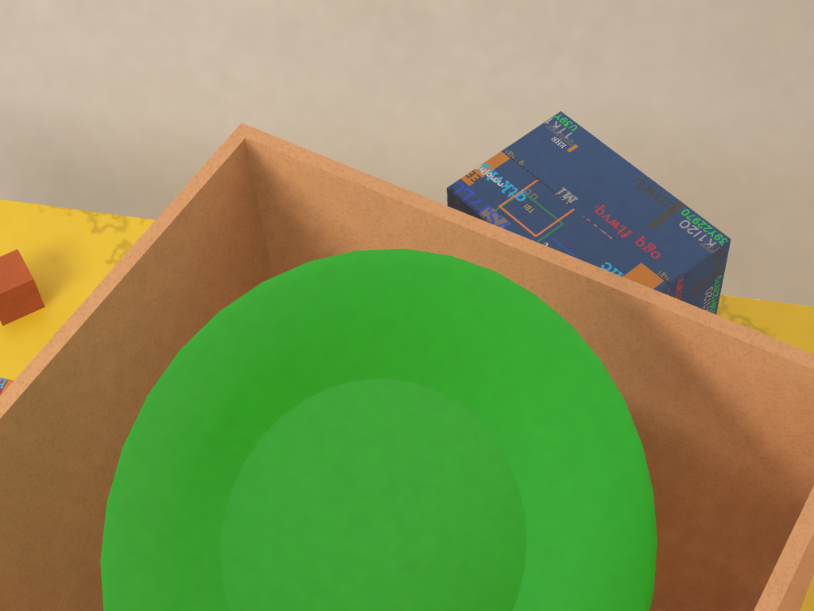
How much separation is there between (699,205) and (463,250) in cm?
47.9

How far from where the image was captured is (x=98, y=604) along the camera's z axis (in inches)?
24.07

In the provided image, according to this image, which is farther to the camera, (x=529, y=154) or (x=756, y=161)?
(x=756, y=161)

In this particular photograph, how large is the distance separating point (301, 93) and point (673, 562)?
47.1cm

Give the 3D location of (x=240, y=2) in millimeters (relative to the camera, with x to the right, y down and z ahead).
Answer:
(-106, -193, 931)

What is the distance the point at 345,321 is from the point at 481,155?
541 mm

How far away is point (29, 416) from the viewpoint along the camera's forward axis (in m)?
0.510

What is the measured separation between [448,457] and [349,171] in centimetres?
12.6

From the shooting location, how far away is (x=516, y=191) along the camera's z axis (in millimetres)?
606

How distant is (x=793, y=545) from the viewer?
0.451 meters

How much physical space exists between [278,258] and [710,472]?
0.201 meters

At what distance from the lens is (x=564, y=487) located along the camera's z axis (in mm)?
503

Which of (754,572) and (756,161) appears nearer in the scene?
(754,572)

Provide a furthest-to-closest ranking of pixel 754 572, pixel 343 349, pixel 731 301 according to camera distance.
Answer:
pixel 731 301 > pixel 754 572 > pixel 343 349

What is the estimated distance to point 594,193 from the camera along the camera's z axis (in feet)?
1.979

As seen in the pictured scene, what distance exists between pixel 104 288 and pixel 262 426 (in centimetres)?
10.0

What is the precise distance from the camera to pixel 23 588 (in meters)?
0.552

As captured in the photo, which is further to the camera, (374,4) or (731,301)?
(374,4)

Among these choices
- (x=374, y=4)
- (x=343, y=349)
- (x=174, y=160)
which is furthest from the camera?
(x=174, y=160)

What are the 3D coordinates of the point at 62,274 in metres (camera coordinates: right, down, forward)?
(-0.193, -0.018, 0.819)

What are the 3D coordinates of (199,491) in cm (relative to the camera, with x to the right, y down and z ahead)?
(-6.4, 5.7, 45.1)

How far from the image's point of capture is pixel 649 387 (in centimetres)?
54.9

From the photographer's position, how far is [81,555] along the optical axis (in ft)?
1.910
